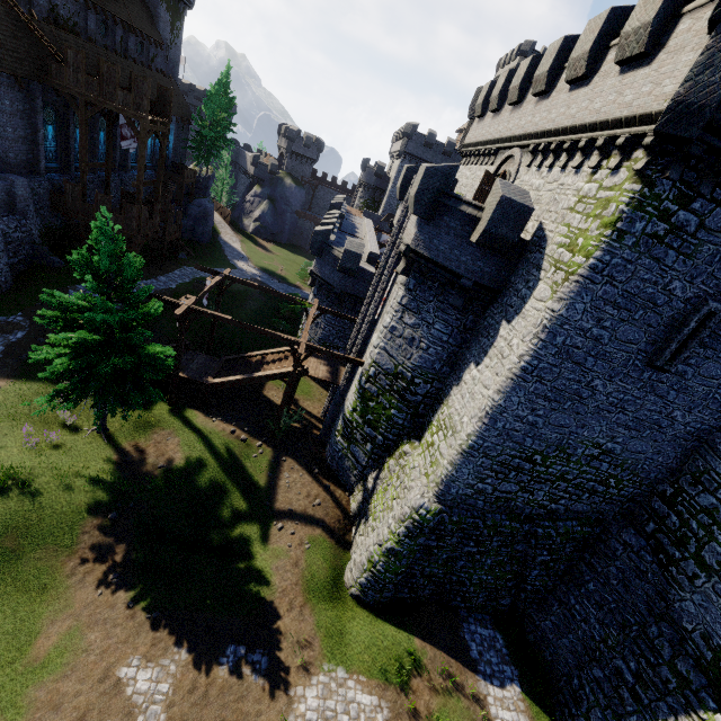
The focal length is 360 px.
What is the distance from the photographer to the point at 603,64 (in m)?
12.0

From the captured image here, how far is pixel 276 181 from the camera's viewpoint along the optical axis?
205 feet

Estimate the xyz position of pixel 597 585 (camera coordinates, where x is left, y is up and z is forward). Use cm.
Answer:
(-987, -935, 1500)

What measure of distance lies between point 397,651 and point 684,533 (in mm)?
11750

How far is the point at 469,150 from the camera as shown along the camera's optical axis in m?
24.2

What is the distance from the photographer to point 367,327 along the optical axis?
19.9 m

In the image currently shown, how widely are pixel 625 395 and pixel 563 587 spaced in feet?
30.8

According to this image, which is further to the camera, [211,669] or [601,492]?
[601,492]

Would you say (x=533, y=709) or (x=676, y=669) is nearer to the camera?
(x=676, y=669)

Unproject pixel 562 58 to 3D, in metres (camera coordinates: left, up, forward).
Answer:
(-8.18, 12.23, 14.58)

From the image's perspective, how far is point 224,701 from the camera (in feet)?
39.1

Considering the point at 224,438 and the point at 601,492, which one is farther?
the point at 224,438

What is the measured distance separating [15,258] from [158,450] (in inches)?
693

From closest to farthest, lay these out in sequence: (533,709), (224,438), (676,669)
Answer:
1. (676,669)
2. (533,709)
3. (224,438)

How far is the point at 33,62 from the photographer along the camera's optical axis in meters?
22.9

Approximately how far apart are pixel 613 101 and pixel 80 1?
40.0 metres

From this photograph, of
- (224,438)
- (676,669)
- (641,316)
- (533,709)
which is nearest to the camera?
(641,316)

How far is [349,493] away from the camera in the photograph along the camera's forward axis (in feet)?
68.9

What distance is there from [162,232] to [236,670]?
32.2 metres

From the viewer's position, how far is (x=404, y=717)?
42.2ft

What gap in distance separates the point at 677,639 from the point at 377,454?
13.1m

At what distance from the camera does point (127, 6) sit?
111 feet

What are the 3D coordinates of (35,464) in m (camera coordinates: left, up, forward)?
(14.23, -4.56, 15.78)
